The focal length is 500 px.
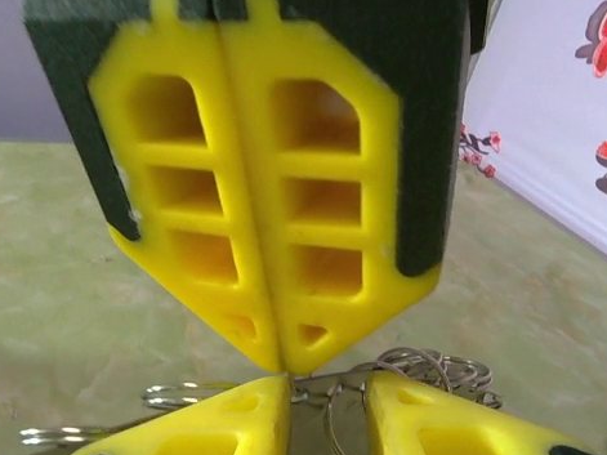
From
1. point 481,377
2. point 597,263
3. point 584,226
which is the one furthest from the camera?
point 584,226

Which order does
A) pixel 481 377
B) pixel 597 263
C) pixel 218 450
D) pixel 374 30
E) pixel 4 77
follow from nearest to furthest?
1. pixel 374 30
2. pixel 218 450
3. pixel 481 377
4. pixel 4 77
5. pixel 597 263

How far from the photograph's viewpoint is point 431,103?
1.99 inches

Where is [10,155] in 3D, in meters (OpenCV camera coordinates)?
(-0.257, -0.064, 0.444)

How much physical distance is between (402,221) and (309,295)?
2.0 cm

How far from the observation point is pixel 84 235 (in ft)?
1.236

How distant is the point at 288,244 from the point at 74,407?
24.0 cm

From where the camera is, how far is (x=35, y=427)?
248 mm

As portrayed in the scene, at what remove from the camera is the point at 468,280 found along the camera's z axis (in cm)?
45.8

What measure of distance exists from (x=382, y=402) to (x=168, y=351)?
250 millimetres

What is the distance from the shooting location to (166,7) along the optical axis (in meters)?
0.052

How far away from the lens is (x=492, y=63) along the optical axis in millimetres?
724

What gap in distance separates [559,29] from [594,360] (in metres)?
0.445

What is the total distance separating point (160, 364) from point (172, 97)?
0.259 m

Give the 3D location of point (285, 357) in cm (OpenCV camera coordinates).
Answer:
(-0.3, 2.2, 8.5)

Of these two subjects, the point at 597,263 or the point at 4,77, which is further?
the point at 597,263

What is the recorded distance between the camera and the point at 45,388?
266 millimetres

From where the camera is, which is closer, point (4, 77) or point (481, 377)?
point (481, 377)

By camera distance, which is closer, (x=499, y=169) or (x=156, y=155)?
(x=156, y=155)

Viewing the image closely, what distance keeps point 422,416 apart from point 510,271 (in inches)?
18.02

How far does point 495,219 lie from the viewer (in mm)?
589

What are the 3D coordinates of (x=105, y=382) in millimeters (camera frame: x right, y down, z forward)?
(-107, 83, 278)

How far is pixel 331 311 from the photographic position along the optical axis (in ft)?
0.243
